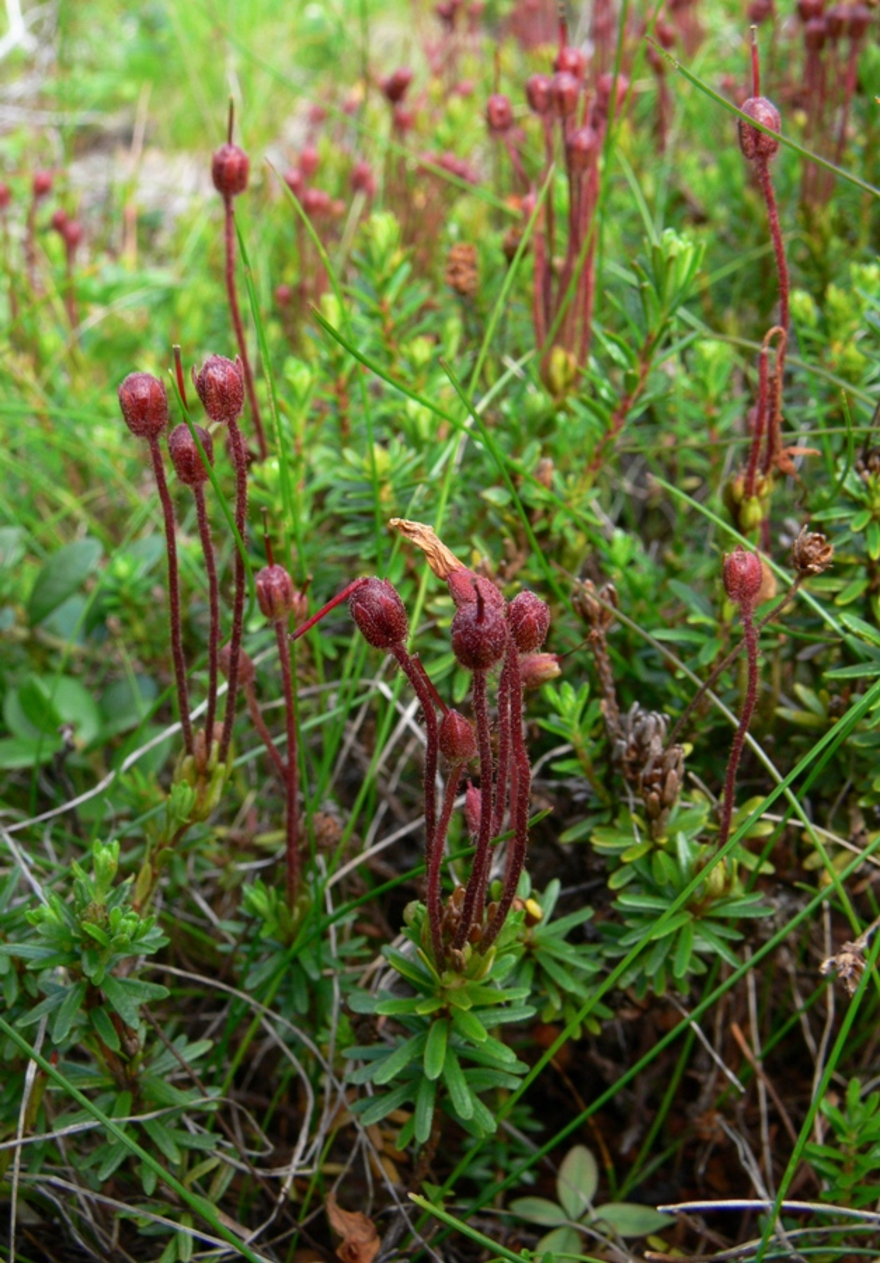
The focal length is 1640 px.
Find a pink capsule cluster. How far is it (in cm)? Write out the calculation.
Location: (466, 738)
Edges: (458, 567), (483, 949)
Apparent span = sqrt((483 - 458)^2 + (949 - 567)^2) = 383 px
Real span: about 2.8 cm
Distance from the camera = focal length * real span / apparent span = 1640 * 2.8 / 383 = 12.0 cm
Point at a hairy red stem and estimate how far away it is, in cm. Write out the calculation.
Location: (173, 590)
Edges: (153, 438), (190, 752)
Apparent span = sqrt((190 - 153)^2 + (752 - 438)^2) = 316 px
Real span: about 2.5 cm
Distance from the camera = focal length * real span / apparent span = 1640 * 2.5 / 316 = 13.0 cm
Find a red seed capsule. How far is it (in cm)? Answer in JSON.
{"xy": [479, 635], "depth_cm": 11.3}
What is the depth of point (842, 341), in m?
0.176
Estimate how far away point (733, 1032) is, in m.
0.151
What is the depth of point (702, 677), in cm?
15.3
